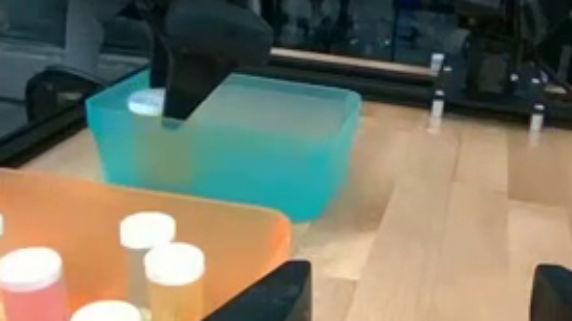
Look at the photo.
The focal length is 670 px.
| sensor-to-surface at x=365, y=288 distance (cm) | 40.9 |
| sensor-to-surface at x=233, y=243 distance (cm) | 35.6 |
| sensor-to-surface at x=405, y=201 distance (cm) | 52.2 |
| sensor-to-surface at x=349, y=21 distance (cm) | 339.0 |
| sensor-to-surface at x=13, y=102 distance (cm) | 337.9 |
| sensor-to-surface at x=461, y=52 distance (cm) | 75.9 |
